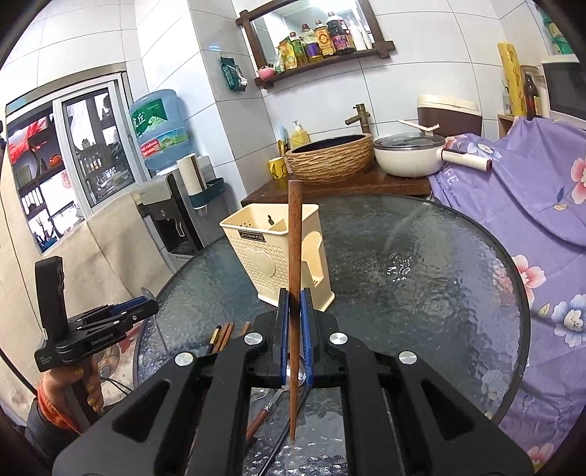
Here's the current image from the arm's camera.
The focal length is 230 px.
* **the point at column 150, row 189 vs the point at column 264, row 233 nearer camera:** the point at column 264, row 233
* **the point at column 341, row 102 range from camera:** 99.4 cm
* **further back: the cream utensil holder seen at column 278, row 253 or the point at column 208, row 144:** the point at column 208, row 144
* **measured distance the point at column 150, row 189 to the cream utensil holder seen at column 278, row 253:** 93.9 cm
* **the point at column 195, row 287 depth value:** 48.2 cm
